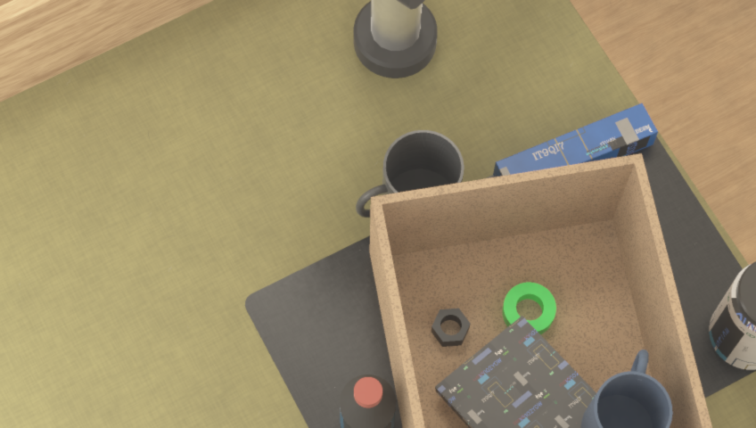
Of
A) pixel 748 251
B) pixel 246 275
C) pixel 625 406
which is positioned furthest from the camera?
pixel 748 251

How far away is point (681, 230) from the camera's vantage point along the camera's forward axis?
1.973 m

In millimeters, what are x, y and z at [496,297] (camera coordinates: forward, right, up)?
(1936, 137, -97)

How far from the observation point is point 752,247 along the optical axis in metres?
2.967

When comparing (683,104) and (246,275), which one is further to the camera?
(683,104)

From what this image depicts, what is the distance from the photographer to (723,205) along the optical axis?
2.996m

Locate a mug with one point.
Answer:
(630, 400)

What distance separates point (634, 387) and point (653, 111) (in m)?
1.350

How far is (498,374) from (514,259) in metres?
0.157

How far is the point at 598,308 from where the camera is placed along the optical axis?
76.11 inches

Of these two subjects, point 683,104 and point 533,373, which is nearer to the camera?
point 533,373

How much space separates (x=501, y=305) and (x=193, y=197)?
0.386 metres

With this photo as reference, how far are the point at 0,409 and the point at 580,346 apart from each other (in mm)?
662

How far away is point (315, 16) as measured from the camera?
207.3 centimetres

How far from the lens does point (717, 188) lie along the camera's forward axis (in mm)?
3008

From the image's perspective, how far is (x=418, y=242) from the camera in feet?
6.331

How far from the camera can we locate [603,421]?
5.970 ft

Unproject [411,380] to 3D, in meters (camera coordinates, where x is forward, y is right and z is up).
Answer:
(1.726, 0.035, -0.172)
